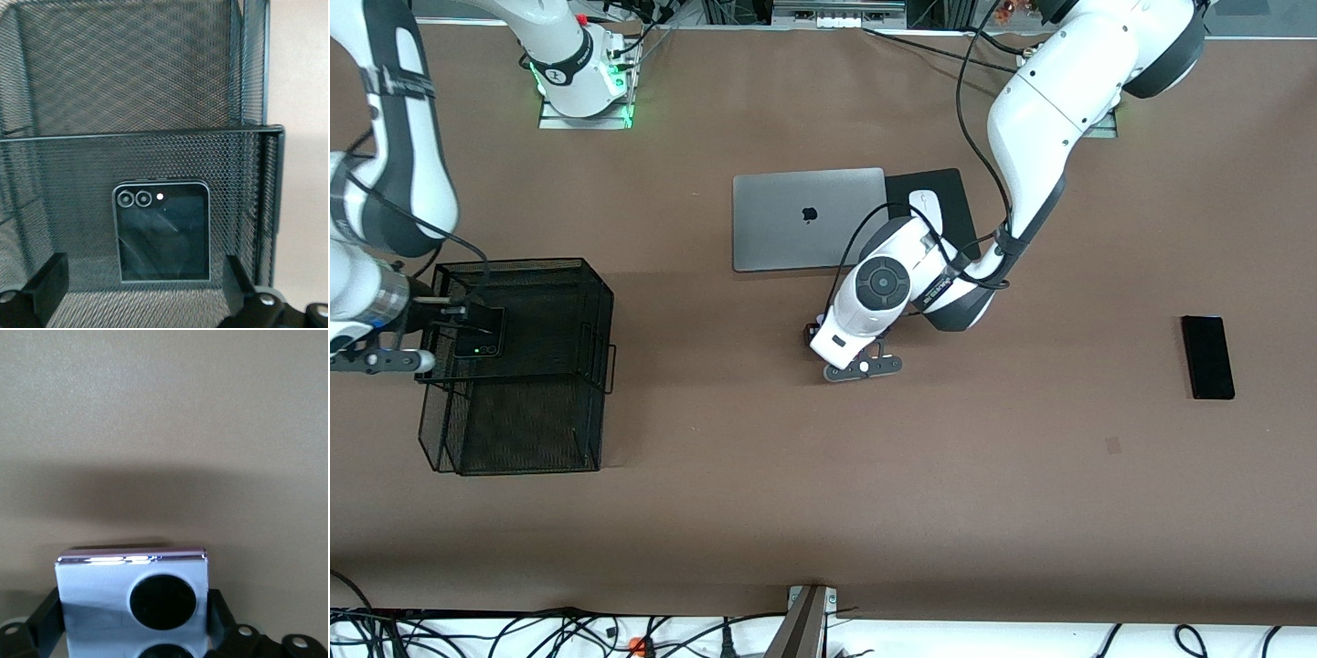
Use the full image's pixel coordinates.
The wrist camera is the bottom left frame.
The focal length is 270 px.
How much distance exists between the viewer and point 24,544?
0.448 feet

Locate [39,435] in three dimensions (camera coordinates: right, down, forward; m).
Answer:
(-0.061, -0.028, 0.127)

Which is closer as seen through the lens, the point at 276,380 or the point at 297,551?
the point at 276,380

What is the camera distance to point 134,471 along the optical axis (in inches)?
5.42

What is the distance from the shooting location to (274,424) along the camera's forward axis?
14.4cm

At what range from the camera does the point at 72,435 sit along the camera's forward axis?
129mm

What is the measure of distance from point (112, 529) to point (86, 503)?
20 millimetres

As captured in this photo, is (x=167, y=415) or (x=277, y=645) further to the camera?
(x=167, y=415)

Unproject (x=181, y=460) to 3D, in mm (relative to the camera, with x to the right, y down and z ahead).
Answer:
(9, -18, 140)

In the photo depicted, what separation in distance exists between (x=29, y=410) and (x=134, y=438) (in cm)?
5.2

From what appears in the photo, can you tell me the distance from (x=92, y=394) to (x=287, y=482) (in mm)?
116

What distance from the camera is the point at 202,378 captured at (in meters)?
0.133

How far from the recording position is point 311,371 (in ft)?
0.464

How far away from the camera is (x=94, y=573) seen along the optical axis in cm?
12.3

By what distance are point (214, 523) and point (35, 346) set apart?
0.125 m

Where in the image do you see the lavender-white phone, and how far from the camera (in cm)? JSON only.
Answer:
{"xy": [98, 596], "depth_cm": 12.5}

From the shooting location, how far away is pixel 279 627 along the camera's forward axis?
0.174 meters
